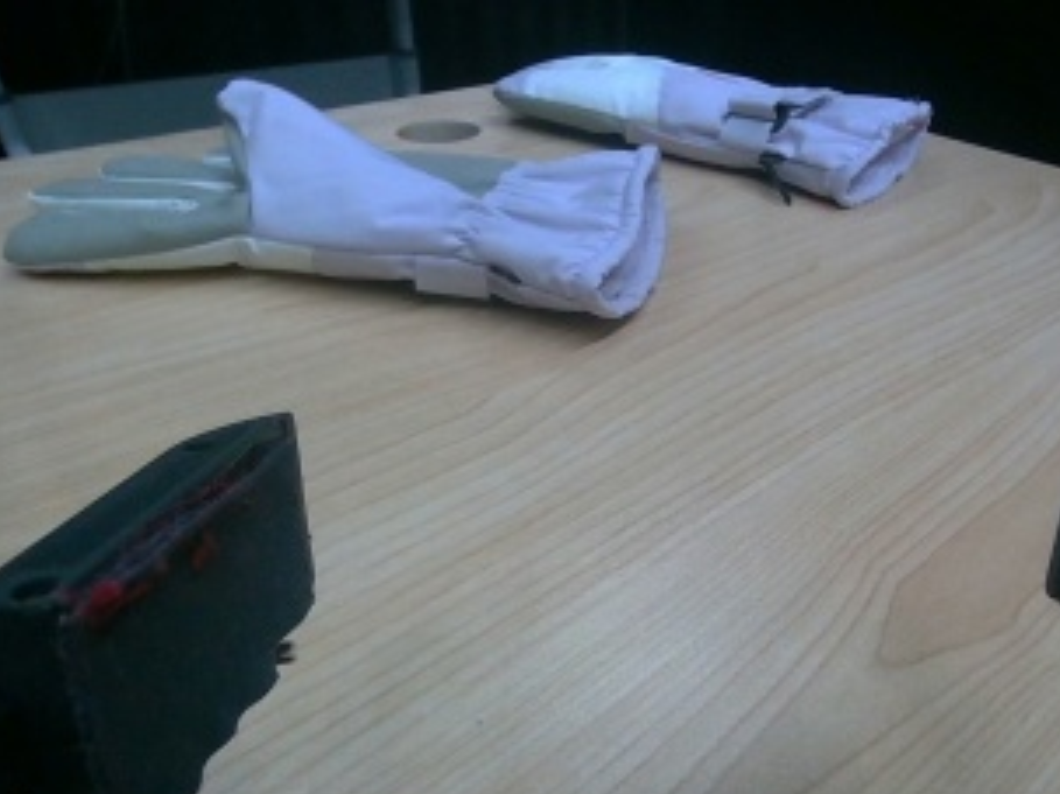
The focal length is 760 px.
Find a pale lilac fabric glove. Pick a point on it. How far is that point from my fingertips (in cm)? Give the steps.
Where the fingertips would meet: at (673, 470), depth ≈ 11.4 cm
Pale lilac fabric glove: at (834, 141), depth ≈ 36.4 cm
Ahead = object depth - fingertip depth = 36.4 - 11.4 = 25.0 cm
Right of the fingertips ≈ 9.9 cm
Down from the fingertips ≈ -14.2 cm
Distance = √(ahead² + right² + down²) = √(25.0² + 9.9² + (-14.2)²) = 30.4 cm
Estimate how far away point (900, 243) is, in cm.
33.3
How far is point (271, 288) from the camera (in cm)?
28.4
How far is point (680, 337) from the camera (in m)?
0.264
